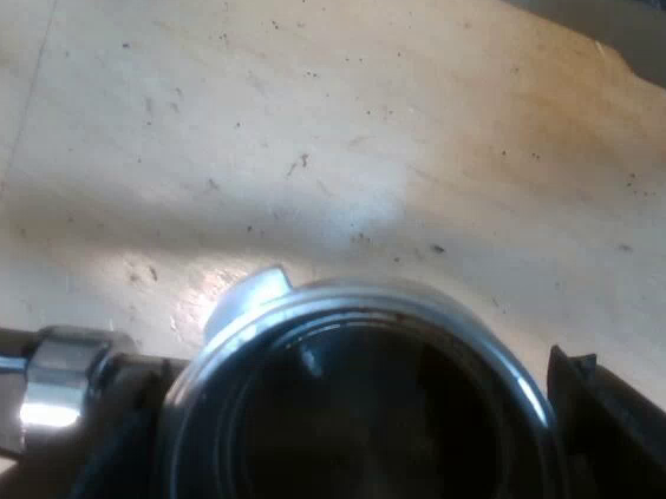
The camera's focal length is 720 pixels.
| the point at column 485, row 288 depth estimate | 23.1 centimeters |
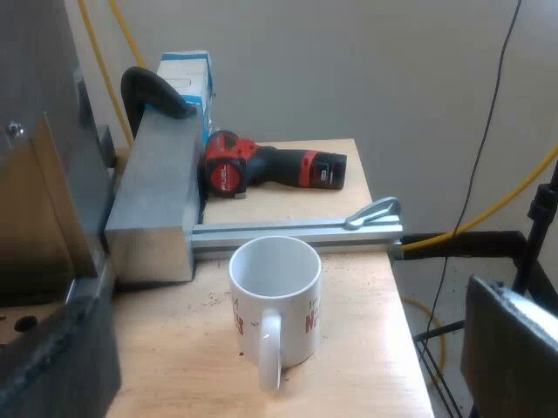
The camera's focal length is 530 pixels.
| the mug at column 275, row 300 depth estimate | 43.1 centimeters |
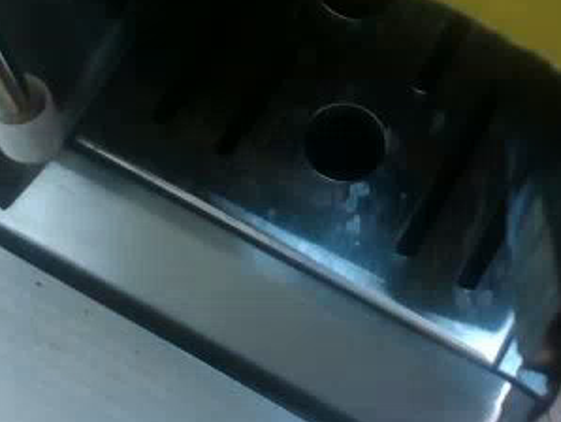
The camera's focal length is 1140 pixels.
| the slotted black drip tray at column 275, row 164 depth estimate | 25.7 centimeters |
